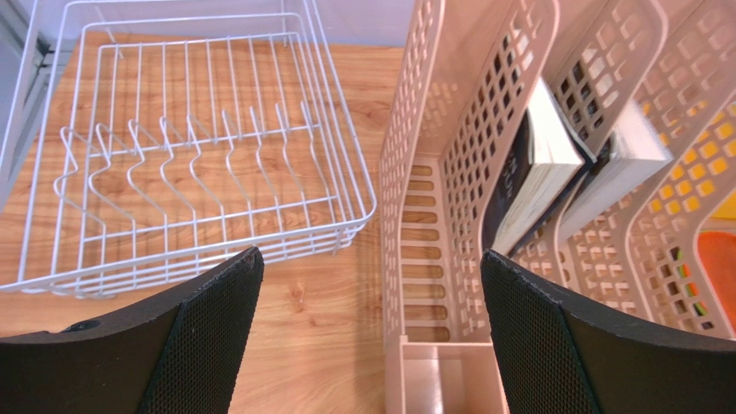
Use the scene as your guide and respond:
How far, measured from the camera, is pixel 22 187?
424mm

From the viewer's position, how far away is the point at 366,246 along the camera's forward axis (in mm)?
444

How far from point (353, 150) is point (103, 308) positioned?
33.5 cm

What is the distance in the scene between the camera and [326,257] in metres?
0.431

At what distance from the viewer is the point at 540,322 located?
0.312ft

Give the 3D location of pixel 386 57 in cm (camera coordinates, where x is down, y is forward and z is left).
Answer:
(-25.0, 60.8, -2.1)

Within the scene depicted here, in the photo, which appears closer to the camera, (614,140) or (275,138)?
(614,140)

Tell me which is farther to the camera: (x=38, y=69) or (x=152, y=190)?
(x=38, y=69)

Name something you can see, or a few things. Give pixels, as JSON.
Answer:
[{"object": "white wire dish rack", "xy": [207, 250]}]

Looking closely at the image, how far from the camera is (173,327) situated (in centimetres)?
8.2

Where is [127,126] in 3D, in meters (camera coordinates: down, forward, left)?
(-0.110, 0.482, 0.320)

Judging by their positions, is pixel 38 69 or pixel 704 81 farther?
pixel 38 69

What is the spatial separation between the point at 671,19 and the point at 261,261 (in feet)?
1.321

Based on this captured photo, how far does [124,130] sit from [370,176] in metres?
0.325

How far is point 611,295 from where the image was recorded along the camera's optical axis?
0.396m

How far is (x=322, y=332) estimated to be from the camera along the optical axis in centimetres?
39.1

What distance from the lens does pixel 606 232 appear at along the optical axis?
41.7cm

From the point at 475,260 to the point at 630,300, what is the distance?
6.47 inches
